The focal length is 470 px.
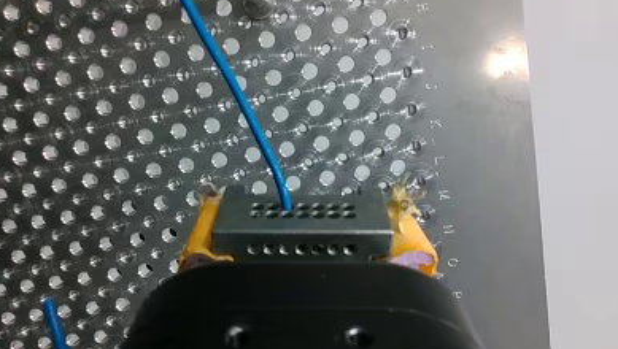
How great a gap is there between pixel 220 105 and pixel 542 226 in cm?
19.6

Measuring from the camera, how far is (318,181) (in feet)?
0.897

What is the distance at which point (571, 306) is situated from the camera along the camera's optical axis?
0.283 meters

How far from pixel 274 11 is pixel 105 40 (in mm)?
97

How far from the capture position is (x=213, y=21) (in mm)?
261

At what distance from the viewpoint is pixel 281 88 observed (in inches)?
10.42

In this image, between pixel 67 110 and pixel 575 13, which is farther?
pixel 67 110

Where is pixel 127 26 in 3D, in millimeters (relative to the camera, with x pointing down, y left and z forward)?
(-82, 101, 266)

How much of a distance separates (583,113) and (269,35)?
0.575ft

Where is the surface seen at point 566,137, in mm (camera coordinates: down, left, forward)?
(-20, -141, 265)

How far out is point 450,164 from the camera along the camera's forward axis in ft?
0.870

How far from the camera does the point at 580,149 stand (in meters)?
0.266

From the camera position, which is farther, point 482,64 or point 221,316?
point 482,64

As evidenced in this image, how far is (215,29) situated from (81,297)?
18.8 cm

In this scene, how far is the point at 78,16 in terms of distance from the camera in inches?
10.51

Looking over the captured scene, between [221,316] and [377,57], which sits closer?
[221,316]

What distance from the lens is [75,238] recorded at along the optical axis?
29.3 centimetres

